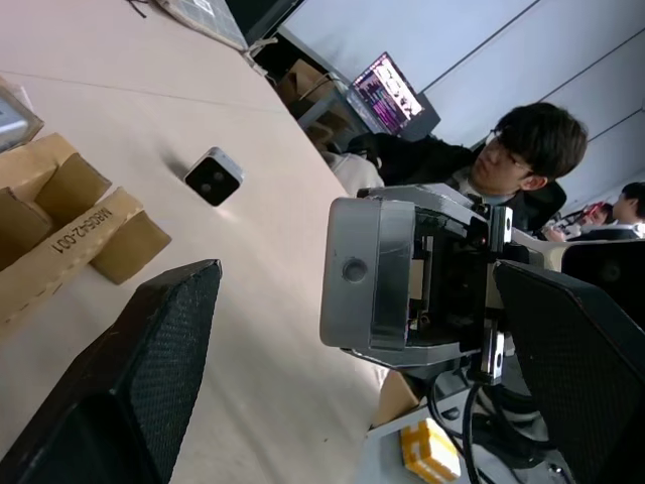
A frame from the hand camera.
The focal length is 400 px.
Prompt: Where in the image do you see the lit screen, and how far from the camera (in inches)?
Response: (388, 93), 63 inches

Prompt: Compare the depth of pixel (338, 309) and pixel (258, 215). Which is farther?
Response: pixel (258, 215)

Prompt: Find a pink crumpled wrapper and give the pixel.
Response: not found

